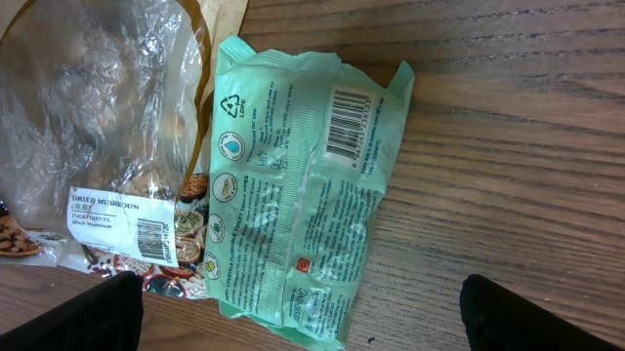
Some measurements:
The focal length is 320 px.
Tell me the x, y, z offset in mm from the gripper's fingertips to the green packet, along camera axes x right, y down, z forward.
0, -54, 25
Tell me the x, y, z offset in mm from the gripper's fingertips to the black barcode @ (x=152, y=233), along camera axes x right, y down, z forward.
-74, -7, 54
